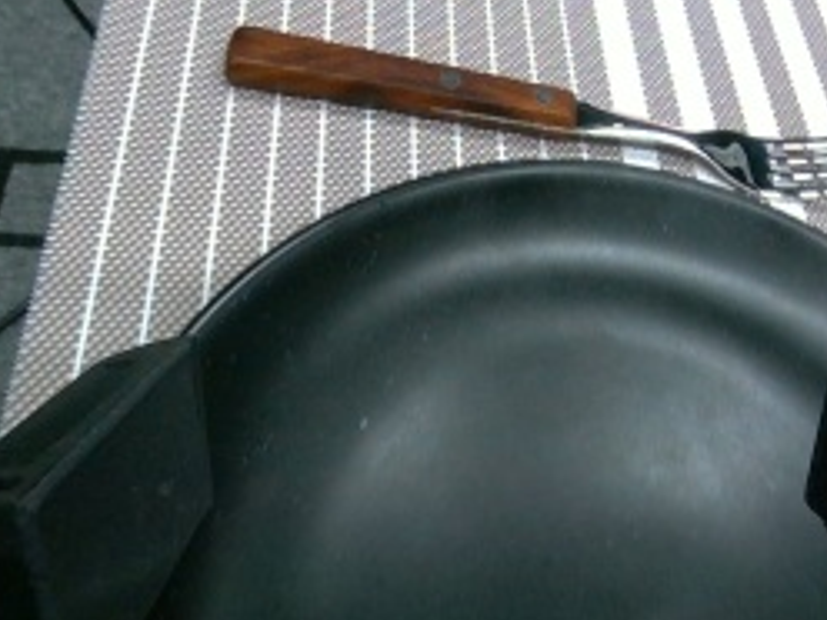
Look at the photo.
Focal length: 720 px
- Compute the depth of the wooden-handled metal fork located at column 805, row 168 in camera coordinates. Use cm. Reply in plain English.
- Relative to the camera, the wooden-handled metal fork located at column 805, row 168 sits at a depth of 22.6 cm.
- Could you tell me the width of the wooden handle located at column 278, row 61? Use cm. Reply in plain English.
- From the image, the width of the wooden handle located at column 278, row 61 is estimated at 1.5 cm.
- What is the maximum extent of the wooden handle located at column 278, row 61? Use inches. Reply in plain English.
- The length of the wooden handle located at column 278, row 61 is about 3.9 in.
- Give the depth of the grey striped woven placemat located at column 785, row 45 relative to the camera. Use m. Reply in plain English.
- Along the camera's viewing axis, the grey striped woven placemat located at column 785, row 45 is 0.252 m out.
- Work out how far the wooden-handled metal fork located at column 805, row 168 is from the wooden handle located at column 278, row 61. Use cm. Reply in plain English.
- A straight line from the wooden-handled metal fork located at column 805, row 168 to the wooden handle located at column 278, row 61 would be 16.3 cm long.
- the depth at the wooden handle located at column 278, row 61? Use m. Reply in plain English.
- The wooden handle located at column 278, row 61 lies at roughly 0.199 m from the camera.
